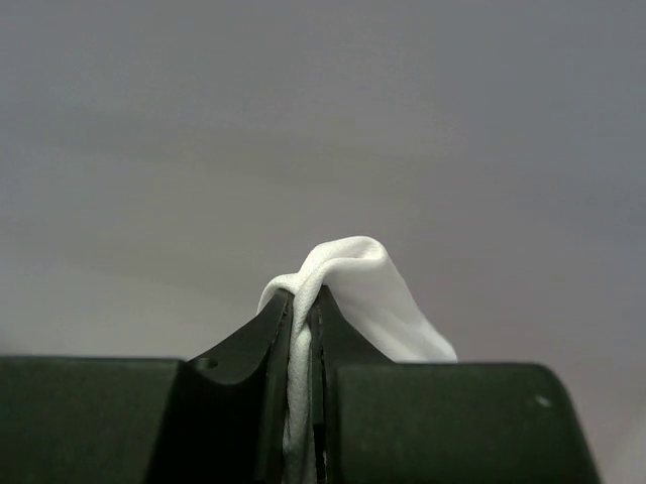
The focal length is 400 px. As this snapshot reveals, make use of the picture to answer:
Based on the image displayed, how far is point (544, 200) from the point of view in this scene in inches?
14.44

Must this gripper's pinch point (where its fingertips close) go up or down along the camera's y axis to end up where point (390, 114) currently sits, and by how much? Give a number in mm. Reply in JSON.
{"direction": "up", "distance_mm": 145}

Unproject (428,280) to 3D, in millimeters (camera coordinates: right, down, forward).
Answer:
(118, 37, 443)

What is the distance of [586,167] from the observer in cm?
34.3

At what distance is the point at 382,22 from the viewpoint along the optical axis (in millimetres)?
345

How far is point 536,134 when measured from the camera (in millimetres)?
345

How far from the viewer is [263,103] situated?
1.347 ft

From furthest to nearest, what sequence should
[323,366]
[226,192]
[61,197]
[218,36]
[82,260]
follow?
[82,260]
[61,197]
[226,192]
[218,36]
[323,366]

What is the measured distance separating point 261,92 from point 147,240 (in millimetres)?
272

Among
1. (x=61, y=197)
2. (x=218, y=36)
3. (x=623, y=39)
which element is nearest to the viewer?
(x=623, y=39)

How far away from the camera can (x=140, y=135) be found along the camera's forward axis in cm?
47.2

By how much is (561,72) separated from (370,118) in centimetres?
16.3

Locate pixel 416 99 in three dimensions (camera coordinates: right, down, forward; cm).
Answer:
(8.6, -13.8, 36.4)

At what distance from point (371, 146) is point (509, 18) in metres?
0.154

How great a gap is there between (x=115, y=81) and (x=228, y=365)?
1.596 feet

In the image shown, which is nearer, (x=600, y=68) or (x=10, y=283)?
(x=600, y=68)

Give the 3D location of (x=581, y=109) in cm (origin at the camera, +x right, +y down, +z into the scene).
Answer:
(21.5, -11.6, 32.5)

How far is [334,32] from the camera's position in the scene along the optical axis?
36.0cm

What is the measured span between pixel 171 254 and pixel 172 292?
2.63 inches

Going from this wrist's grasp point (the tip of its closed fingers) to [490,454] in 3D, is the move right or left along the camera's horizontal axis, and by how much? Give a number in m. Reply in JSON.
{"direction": "right", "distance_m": 0.019}

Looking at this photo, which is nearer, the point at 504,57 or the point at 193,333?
the point at 504,57

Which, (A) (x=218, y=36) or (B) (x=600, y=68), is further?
(A) (x=218, y=36)

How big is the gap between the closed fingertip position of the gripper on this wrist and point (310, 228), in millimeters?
314

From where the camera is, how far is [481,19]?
1.053ft

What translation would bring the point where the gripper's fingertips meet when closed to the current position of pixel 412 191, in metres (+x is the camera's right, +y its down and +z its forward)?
(0.097, -0.075, 0.254)

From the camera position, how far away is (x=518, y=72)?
0.329m

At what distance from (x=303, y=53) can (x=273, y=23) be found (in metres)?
0.040
